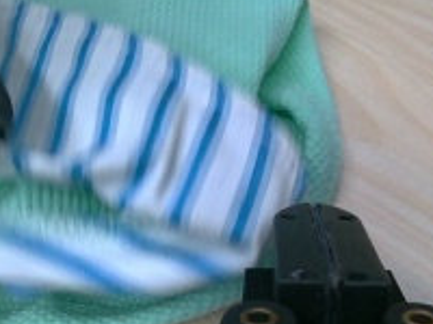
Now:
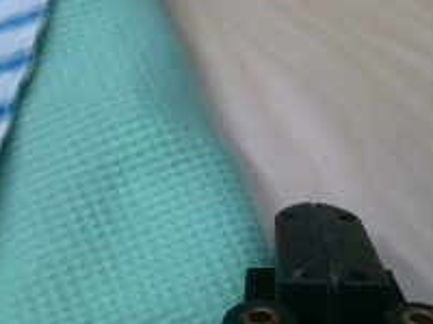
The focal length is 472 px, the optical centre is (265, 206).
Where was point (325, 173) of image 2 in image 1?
[360, 100]
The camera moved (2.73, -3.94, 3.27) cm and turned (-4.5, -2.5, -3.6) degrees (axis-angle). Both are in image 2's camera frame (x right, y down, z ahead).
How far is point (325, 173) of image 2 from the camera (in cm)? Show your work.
Same point in image 1: (360, 100)
Lens distortion: small
Corrected for the turn = (360, 100) rotated by (4.5, 2.5, 3.6) degrees = (392, 66)
Shift in y = 66 - 173 = -107 px
Pixels from centre = 66 - 206 = -140 px
Depth = (focal length * move down - pixels from centre * move ahead) / shift = (472 * (-3.94) - (-140) * 3.27) / (-107) = (-1859.68 - (-457.8)) / (-107) = -1401.88 / (-107) = 13.1 cm
